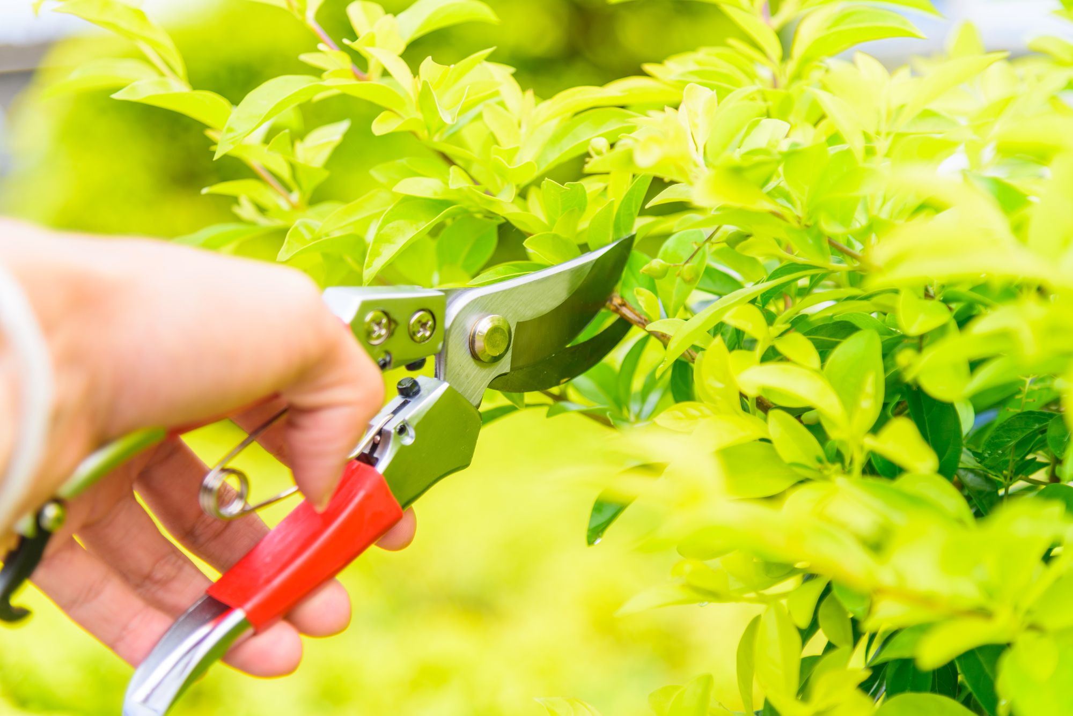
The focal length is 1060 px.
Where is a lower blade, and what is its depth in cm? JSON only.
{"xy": [563, 362], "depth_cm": 39.3}
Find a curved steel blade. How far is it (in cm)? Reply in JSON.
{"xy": [530, 318], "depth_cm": 36.7}
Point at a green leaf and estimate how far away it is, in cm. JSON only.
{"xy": [720, 313], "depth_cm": 30.5}
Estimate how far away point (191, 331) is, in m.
0.272
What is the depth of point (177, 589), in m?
0.385
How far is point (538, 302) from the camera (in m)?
0.366
